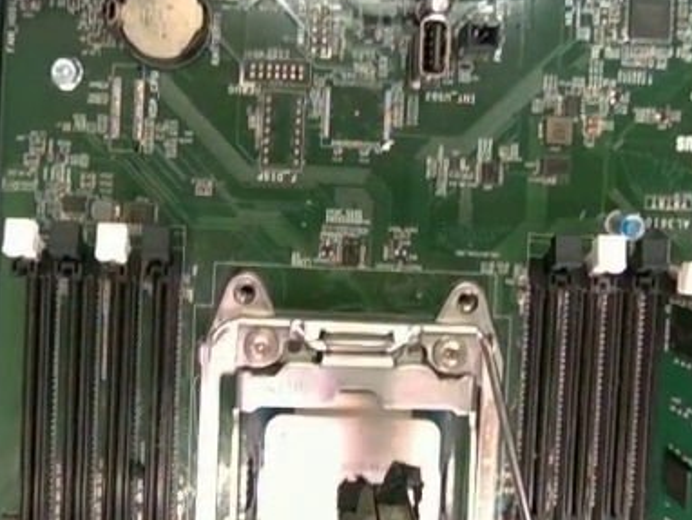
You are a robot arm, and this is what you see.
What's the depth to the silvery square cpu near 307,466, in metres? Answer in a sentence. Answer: I'd say 0.178 m.
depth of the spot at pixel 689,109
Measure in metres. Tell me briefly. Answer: About 0.185 m.
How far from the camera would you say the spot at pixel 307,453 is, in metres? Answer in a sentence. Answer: I'd estimate 0.178 m.
